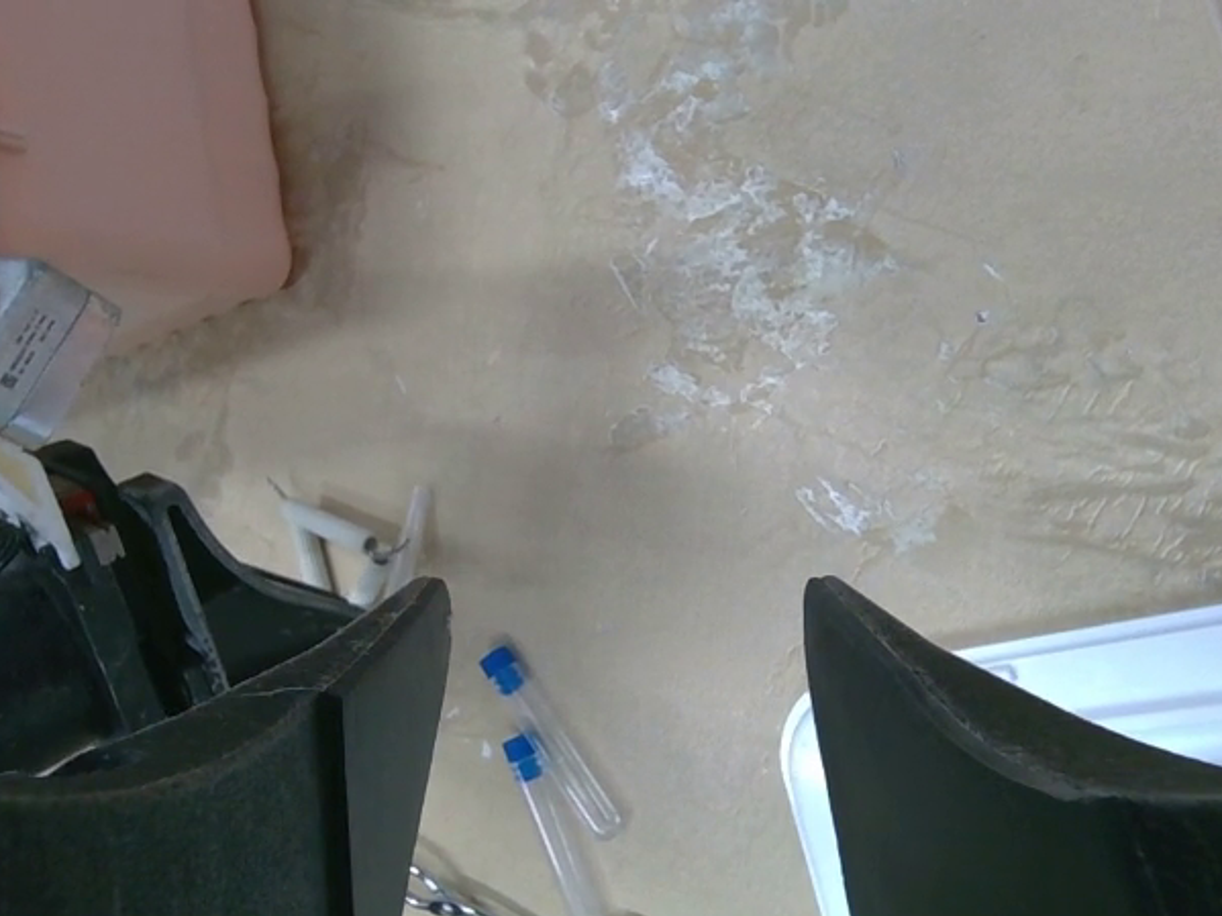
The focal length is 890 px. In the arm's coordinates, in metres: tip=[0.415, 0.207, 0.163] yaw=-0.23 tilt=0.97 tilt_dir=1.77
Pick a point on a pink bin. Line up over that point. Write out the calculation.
Pink bin: pixel (86, 117)
Spot straight below the gripper: (875, 533)
Offset right in the image ≈ -0.246 m
Offset up in the image ≈ 0.144 m
Image right, in the arm's axes = (cos(yaw), sin(yaw)) = (cos(-0.23), sin(-0.23)) = (0.974, -0.228)
Image up, in the arm's axes = (-sin(yaw), cos(yaw)) = (0.228, 0.974)
Move = offset right × image right + offset up × image up = -0.246 × (0.974, -0.228) + 0.144 × (0.228, 0.974) = (-0.207, 0.196) m
Goal = tip + move = (0.415, 0.207) + (-0.207, 0.196) = (0.208, 0.403) m
Length of the move = √((-0.207)² + 0.196²) = 0.285 m
Lined up already (within 0.02 m)? 0.285 ≥ 0.02, so no
